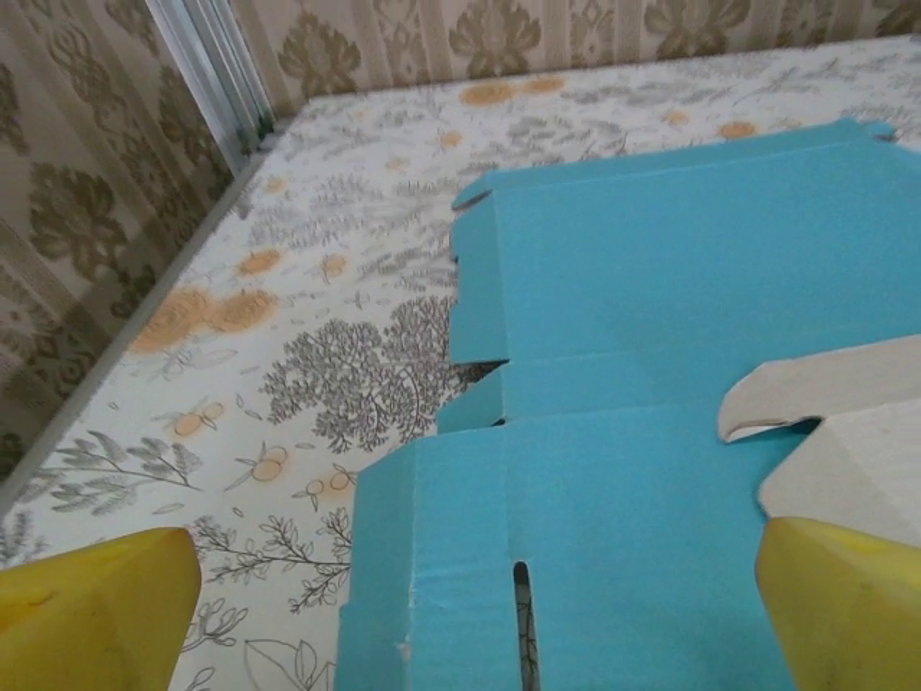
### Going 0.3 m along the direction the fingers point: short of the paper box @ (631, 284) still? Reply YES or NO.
NO

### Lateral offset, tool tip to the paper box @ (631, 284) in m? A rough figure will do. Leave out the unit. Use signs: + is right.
0.06

